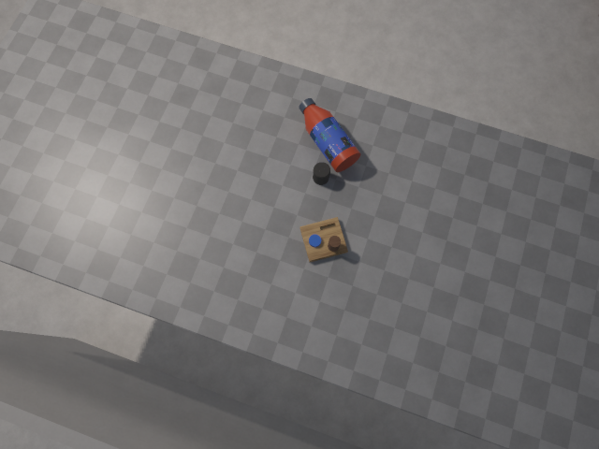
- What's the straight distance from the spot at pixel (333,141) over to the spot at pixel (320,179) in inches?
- 2.7 inches
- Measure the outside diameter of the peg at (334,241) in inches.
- 0.8 inches
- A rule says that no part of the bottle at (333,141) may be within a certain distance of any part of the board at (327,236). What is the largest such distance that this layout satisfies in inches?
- 3.3 inches
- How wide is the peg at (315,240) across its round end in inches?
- 0.9 inches
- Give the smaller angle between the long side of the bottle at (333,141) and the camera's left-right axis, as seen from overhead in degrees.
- 57°
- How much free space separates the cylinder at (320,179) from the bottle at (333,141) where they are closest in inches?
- 0.3 inches
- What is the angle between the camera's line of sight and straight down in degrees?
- 16°
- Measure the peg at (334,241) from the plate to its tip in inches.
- 1.3 inches
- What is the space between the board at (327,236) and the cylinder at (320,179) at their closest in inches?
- 2.7 inches
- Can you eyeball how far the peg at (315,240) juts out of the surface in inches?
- 0.3 inches
